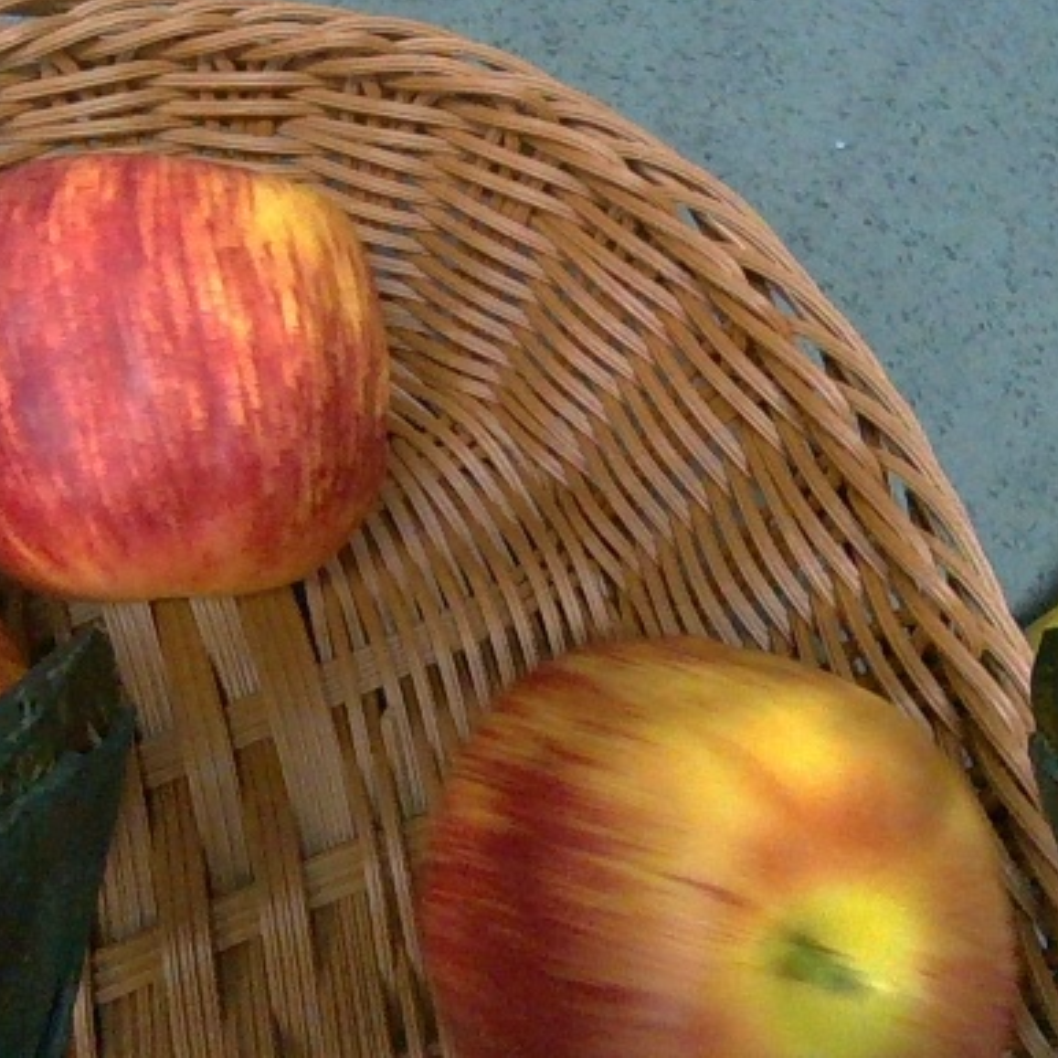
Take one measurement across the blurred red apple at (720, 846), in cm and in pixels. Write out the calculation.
Real span ~ 7.1 cm
Opposite edges: (426, 846), (993, 846)
Span in the image = 993 - 426 = 567 px
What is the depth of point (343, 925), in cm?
18.0
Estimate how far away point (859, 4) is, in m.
0.315
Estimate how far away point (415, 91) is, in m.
0.197
